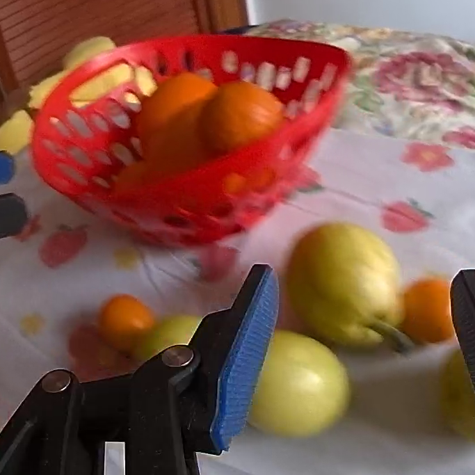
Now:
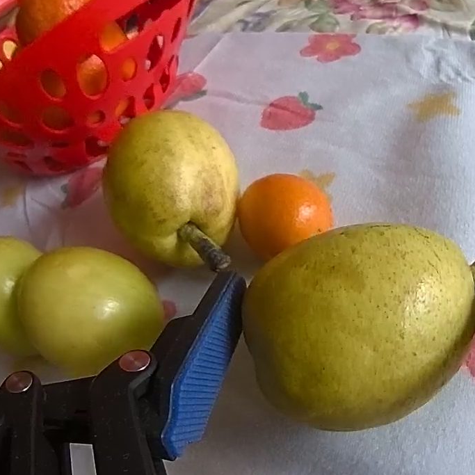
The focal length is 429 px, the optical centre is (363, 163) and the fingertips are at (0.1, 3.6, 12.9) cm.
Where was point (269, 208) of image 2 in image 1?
[429, 305]
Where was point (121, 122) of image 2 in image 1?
[257, 210]
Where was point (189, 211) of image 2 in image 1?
[378, 308]
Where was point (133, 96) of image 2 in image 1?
[276, 190]
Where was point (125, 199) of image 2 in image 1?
[327, 298]
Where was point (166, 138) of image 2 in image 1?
[359, 251]
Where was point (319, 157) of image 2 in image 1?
[437, 259]
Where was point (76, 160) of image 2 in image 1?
[209, 238]
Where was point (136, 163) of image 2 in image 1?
[338, 271]
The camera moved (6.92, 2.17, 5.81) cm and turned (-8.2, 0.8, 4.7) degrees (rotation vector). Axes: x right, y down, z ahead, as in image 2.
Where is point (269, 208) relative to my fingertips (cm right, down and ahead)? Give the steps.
Match in image 1: (429, 305)
Lens distortion: small
Without the rotation = (429, 305) rotated by (8.2, -0.8, -4.7) degrees = (429, 234)
Disparity in x = 429 − 269 = 160 px
Pixels from centre = 429 − 363 = 66 px
Depth = (focal length × move right − pixels from centre × move ahead) / disparity = (429 × 6.92 − 66 × 5.81) / 160 = (2968.68 − 383.46) / 160 = 2585.22 / 160 = 16.2 cm
Right of the camera = (x − centre x) × depth / focal length = (269 − 363) × 16.2 / 429 = -3.5 cm
Down from the camera = (y − centre y) × depth / focal length = (208 − 163) × 16.2 / 429 = 1.7 cm
Offset = (right, down, depth) − fingertips = (-3.5, 1.7, 16.2) − (0.1, 3.6, 12.9) = (-3.6, -1.9, 3.3) cm
Between the fingers? no
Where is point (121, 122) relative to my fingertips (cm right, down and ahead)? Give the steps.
Match in image 1: (257, 210)
Lens distortion: too large to triangulate
Estimated depth ≈ 22.3 cm
Right of the camera ≈ -14.2 cm
Down from the camera ≈ -2.4 cm
Offset = (right, down, depth) − fingertips = (-14.2, -2.4, 22.3) − (0.1, 3.6, 12.9) = (-14.3, -6.0, 9.4) cm
Between the fingers? no
